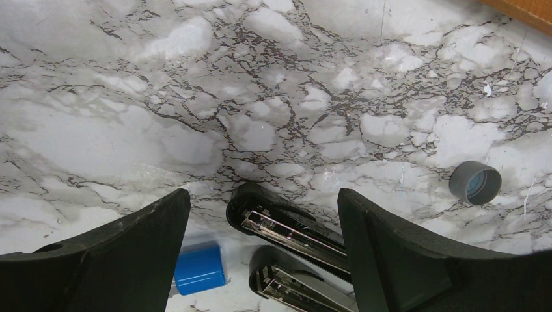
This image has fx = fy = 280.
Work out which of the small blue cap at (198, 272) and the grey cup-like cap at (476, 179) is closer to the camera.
The small blue cap is closer to the camera.
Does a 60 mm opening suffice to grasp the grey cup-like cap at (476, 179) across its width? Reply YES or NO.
YES
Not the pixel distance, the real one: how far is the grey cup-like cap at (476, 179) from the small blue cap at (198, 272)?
roughly 224 mm
